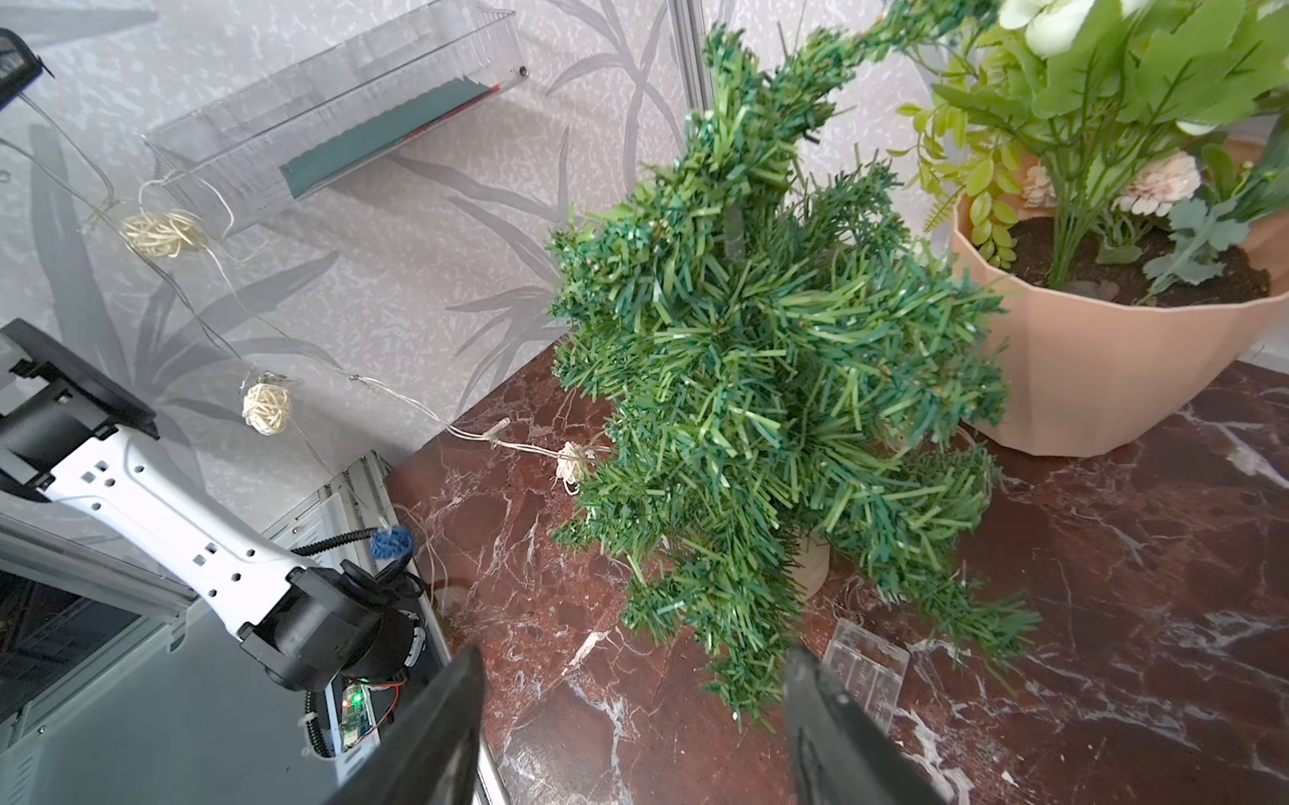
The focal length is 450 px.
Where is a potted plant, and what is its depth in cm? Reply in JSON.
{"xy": [776, 333], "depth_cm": 18.9}
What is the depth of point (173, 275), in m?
0.483
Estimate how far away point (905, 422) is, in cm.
16.8
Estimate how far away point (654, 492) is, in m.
0.200
